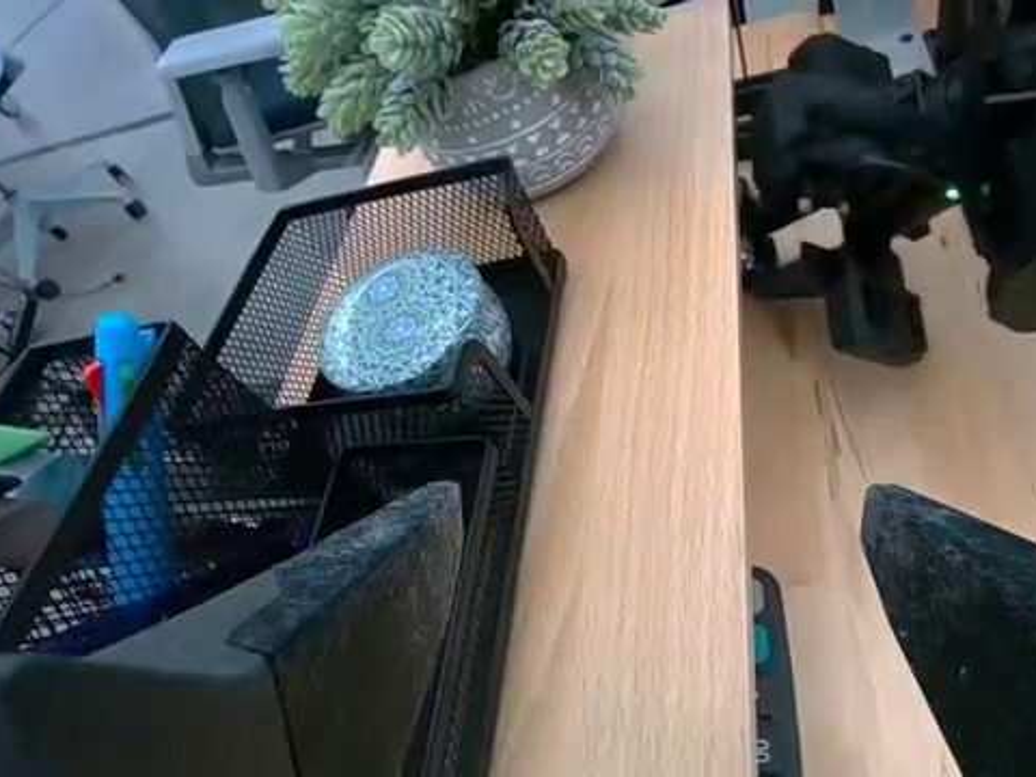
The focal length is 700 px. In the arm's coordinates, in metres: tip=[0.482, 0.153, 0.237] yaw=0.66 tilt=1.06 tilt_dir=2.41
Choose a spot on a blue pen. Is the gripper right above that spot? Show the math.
Blue pen: pixel (137, 525)
Going straight down, the gripper lands at: (759, 683)
Gap right in the picture ≈ -0.125 m
Gap up in the picture ≈ 0.022 m
Picture right, in the arm's axes = (cos(yaw), sin(yaw)) = (cos(0.66), sin(0.66)) = (0.790, 0.613)
Picture up, in the arm's axes = (-sin(yaw), cos(yaw)) = (-0.613, 0.790)
Move = gap right × picture right + gap up × picture up = -0.125 × (0.790, 0.613) + 0.022 × (-0.613, 0.790) = (-0.112, -0.059) m
New position = tip + move = (0.482, 0.153) + (-0.112, -0.059) = (0.370, 0.094) m
Length of the move = √((-0.112)² + (-0.059)²) = 0.127 m
Lined up (within 0.02 m)? 0.127 ≥ 0.02, so no
